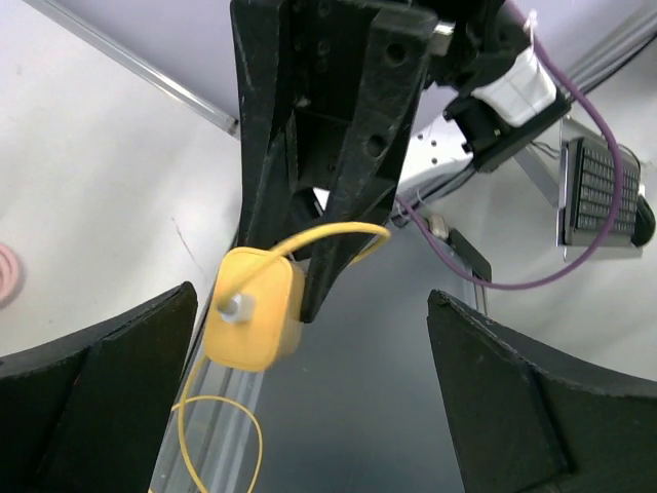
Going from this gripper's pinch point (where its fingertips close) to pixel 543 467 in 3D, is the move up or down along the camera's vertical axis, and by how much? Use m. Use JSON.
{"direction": "down", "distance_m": 0.021}

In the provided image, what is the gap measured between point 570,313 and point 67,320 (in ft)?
4.123

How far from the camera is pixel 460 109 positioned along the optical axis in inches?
17.22

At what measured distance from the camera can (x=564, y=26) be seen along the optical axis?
1.910 ft

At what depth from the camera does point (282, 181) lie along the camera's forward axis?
0.175 metres

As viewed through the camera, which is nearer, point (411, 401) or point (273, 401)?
point (273, 401)

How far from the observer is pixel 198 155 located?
0.619 metres

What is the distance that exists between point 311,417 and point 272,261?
0.433 metres

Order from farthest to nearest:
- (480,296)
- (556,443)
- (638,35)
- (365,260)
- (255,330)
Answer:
(480,296) > (365,260) > (638,35) > (255,330) > (556,443)

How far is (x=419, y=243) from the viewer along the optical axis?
87.3cm

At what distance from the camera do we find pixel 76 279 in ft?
1.416

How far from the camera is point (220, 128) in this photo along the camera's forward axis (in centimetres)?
68.2

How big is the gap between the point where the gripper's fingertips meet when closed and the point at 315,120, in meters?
0.075

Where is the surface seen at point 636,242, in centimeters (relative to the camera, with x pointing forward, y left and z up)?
(76.6, -59.7, 1.2)

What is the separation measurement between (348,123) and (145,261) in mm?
402

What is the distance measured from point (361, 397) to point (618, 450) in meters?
0.560

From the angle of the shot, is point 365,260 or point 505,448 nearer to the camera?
point 505,448

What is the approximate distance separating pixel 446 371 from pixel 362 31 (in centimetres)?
12.1

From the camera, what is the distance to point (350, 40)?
148 mm

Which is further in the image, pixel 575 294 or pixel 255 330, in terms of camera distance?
pixel 575 294

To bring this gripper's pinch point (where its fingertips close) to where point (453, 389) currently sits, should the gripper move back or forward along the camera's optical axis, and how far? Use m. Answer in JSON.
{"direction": "back", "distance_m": 0.031}

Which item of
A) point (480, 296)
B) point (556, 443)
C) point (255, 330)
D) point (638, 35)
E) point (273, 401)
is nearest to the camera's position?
point (556, 443)

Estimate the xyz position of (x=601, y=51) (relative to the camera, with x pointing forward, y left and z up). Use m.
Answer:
(0.581, -0.400, 0.288)

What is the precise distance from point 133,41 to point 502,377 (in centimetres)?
77.9

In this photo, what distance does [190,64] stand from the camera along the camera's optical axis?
2.244 feet

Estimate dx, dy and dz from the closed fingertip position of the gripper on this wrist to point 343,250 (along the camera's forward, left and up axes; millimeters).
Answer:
(20, -13, 17)

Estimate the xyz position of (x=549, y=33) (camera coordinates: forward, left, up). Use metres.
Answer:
(0.590, -0.331, 0.320)
